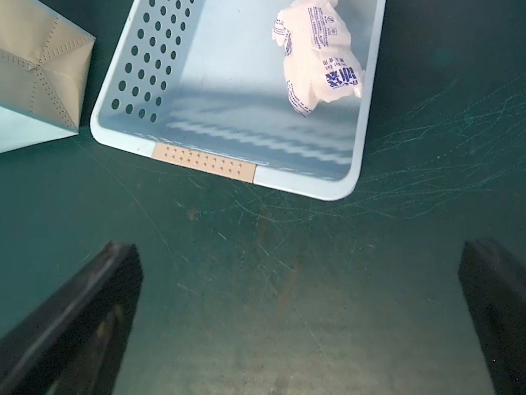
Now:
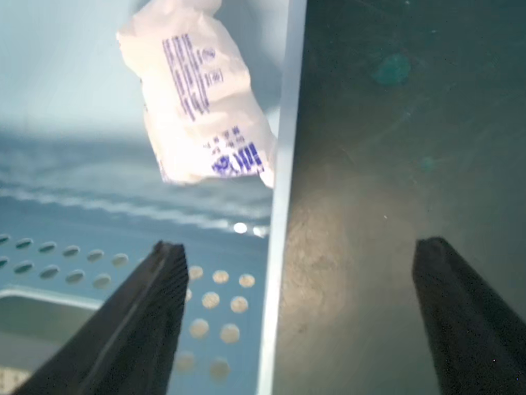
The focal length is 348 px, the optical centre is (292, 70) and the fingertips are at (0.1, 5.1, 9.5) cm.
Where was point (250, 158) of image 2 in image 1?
[349, 74]
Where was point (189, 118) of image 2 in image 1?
[316, 46]
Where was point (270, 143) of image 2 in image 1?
[361, 70]
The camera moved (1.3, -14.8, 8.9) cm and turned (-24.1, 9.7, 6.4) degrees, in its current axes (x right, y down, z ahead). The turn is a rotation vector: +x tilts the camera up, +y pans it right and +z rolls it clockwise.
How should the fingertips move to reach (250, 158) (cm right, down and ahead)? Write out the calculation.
Same point in image 1: (349, 74)
Lens distortion: small
Without the rotation = (349, 74) rotated by (24.1, -9.7, -6.4) degrees = (283, -84)
Shift in y = -84 − 158 = -242 px
Pixels from centre = -84 − 70 = -154 px
Depth = (focal length × move down − pixels from centre × move ahead) / shift = (348 × (-14.8) − (-154) × 8.9) / (-242) = (-5150.4 − (-1370.6)) / (-242) = -3779.8 / (-242) = 15.6 cm
Right of the camera ≈ -1.9 cm
Down from the camera ≈ 3.7 cm
Offset = (right, down, depth) − fingertips = (-1.9, 3.7, 15.6) − (0.1, 5.1, 9.5) = (-2.0, -1.4, 6.1) cm
Would closing now pinch that exact spot? no
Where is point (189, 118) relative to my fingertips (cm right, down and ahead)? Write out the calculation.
Same point in image 1: (316, 46)
Lens distortion: small
Without the rotation = (316, 46) rotated by (24.1, -9.7, -6.4) degrees = (243, -115)
Shift in y = -115 − 118 = -233 px
Pixels from centre = -115 − 70 = -185 px
Depth = (focal length × move down − pixels from centre × move ahead) / shift = (348 × (-14.8) − (-185) × 8.9) / (-233) = (-5150.4 − (-1646.5)) / (-233) = -3503.9 / (-233) = 15.0 cm
Right of the camera ≈ -4.5 cm
Down from the camera ≈ 1.9 cm
Offset = (right, down, depth) − fingertips = (-4.5, 1.9, 15.0) − (0.1, 5.1, 9.5) = (-4.6, -3.2, 5.5) cm
Would closing now pinch that exact spot? no
